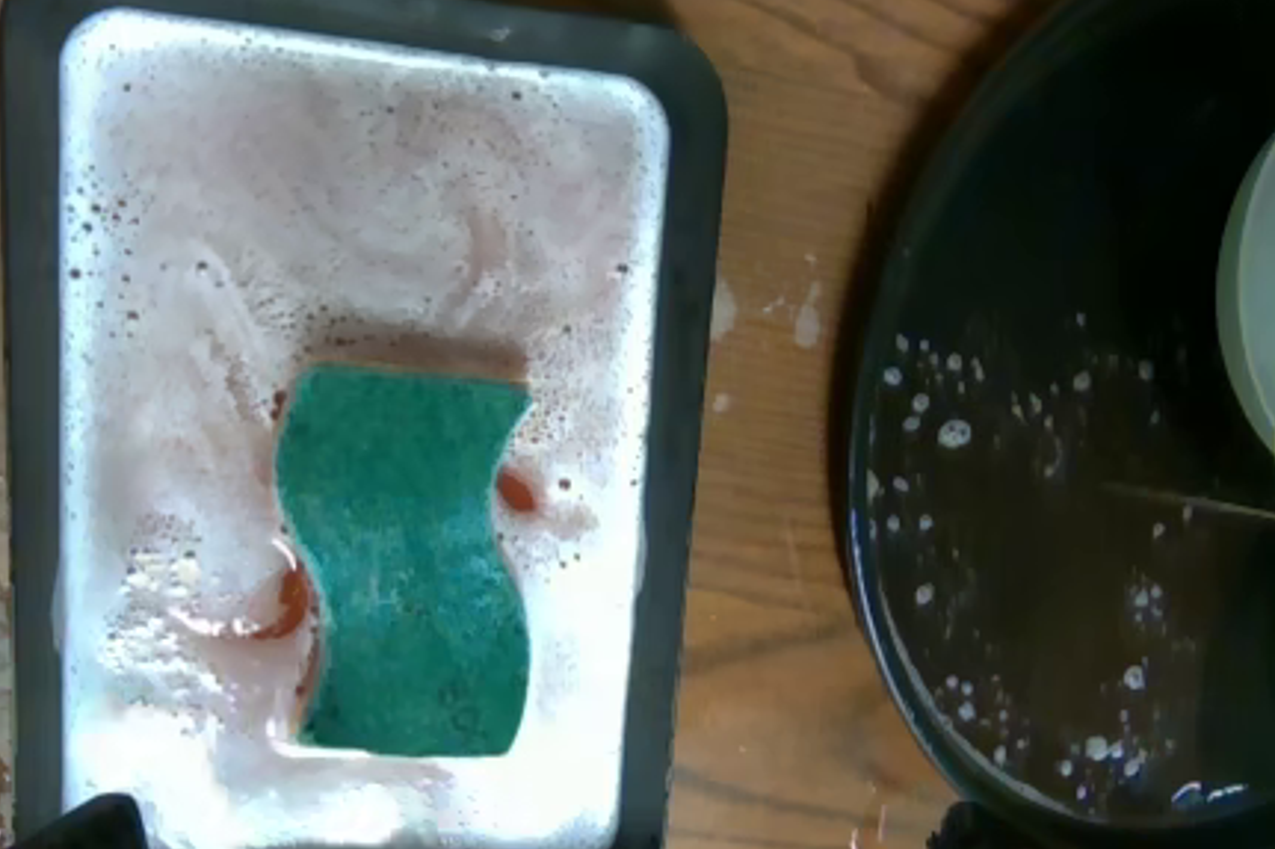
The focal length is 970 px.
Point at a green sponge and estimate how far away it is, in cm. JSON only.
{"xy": [409, 572], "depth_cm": 27.8}
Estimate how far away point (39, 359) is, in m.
0.255
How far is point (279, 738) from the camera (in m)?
0.298
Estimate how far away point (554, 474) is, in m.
0.304
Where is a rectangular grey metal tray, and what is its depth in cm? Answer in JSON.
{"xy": [34, 421], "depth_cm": 25.5}
